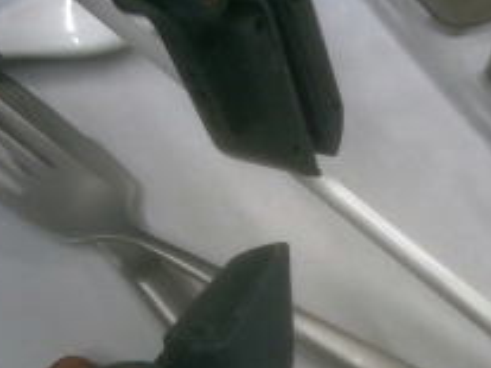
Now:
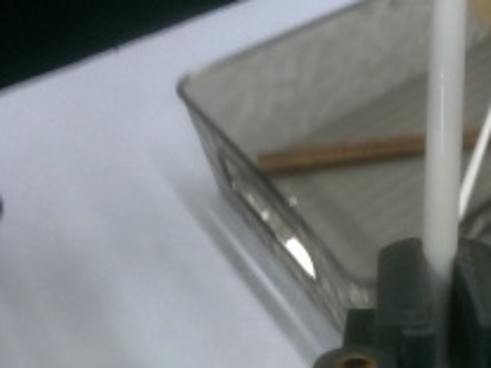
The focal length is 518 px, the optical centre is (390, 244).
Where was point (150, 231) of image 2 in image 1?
out of view
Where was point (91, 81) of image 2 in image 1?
out of view
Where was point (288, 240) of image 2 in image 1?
out of view
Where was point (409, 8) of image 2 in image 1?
out of view
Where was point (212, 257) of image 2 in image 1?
out of view
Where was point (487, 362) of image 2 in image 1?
on the gripper
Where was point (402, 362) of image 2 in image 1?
on the gripper
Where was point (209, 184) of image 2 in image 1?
out of view
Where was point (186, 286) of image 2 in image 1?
out of view
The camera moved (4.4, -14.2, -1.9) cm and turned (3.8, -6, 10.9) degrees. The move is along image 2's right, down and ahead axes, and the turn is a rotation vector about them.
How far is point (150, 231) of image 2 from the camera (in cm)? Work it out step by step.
Same point in image 1: out of view, so can't triangulate
Depth by eye: about 29.6 cm
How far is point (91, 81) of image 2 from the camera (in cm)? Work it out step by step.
Same point in image 1: out of view, so can't triangulate
Depth by eye: about 36.8 cm
